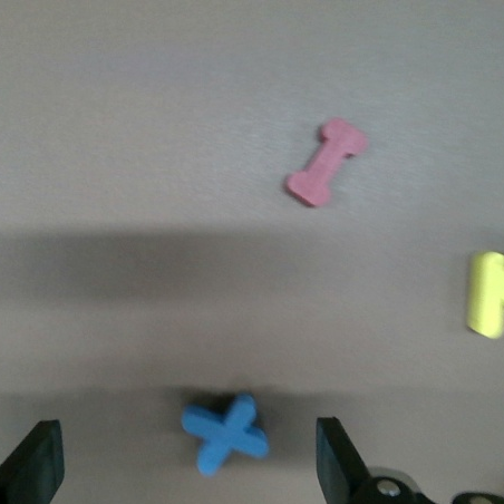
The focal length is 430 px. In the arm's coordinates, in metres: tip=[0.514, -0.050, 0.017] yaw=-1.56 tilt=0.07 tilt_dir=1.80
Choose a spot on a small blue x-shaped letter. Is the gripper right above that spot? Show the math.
Small blue x-shaped letter: at (230, 432)
Going straight down, the gripper lands at: (195, 405)
Offset right in the picture: about 0.015 m
Offset up in the picture: about -0.010 m
Picture right, in the arm's axes = (cos(yaw), sin(yaw)) = (cos(-1.56), sin(-1.56)) = (0.011, -1.000)
Picture up, in the arm's axes = (-sin(yaw), cos(yaw)) = (1.000, 0.011)
Move = offset right * picture right + offset up * picture up = 0.015 * (0.011, -1.000) + (-0.010) * (1.000, 0.011) = (-0.010, -0.015) m
New position = tip + move = (0.514, -0.050) + (-0.010, -0.015) = (0.504, -0.065) m
Distance to move = sqrt((-0.010)^2 + (-0.015)^2) = 0.018 m
Lined up (within 0.02 m)? 0.018 < 0.02, so yes
